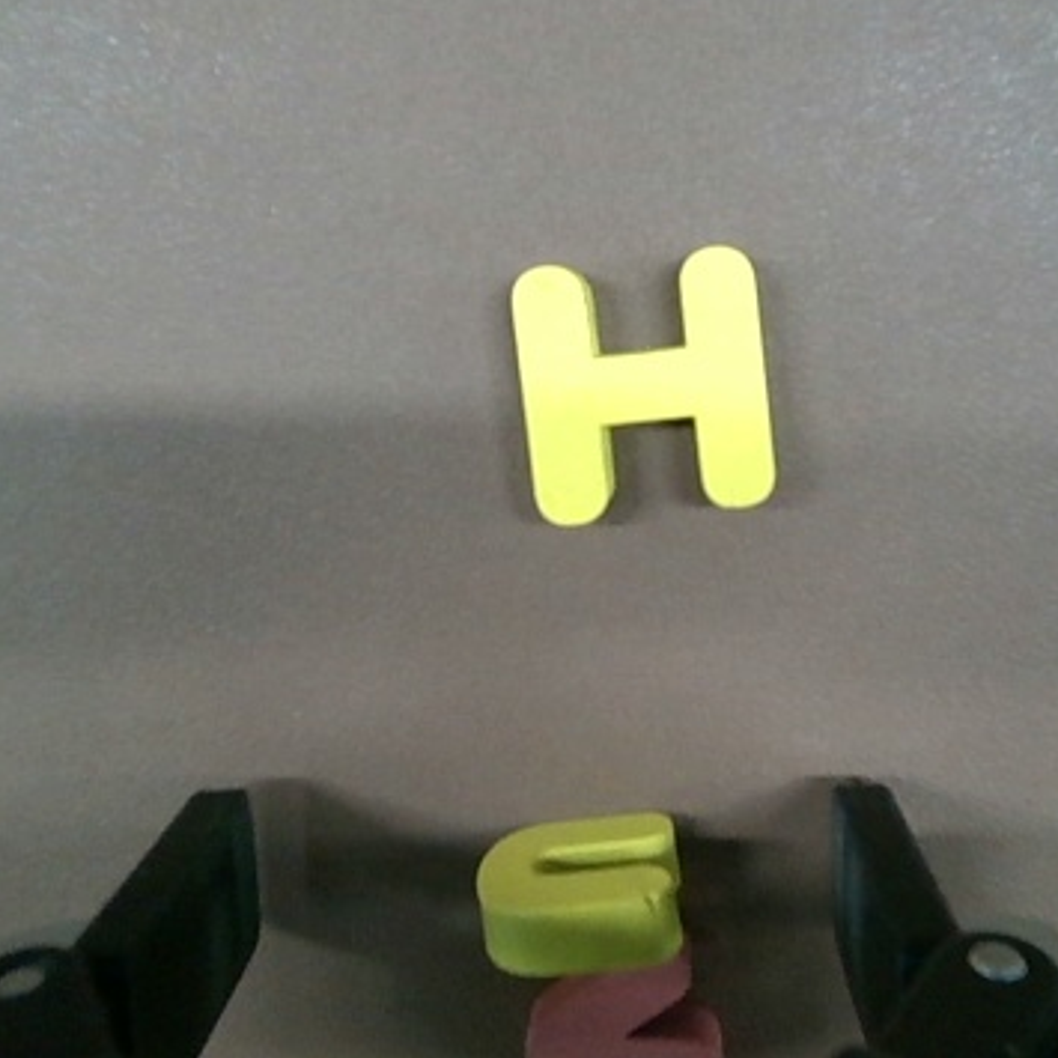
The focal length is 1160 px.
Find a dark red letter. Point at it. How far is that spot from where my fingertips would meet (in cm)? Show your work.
Where the fingertips would meet: pixel (544, 818), depth ≈ 16.4 cm
Dark red letter: pixel (633, 1038), depth ≈ 14.5 cm
Forward = object depth - fingertip depth = 14.5 - 16.4 = -1.9 cm
Right of the fingertips ≈ 1.2 cm
Down from the fingertips ≈ 2.2 cm
Total distance = sqrt(forward^2 + right^2 + down^2) = sqrt((-1.9)^2 + 1.2^2 + 2.2^2) = 3.1 cm
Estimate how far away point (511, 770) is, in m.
0.15
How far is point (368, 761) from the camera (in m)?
0.15
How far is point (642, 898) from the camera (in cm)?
13.6
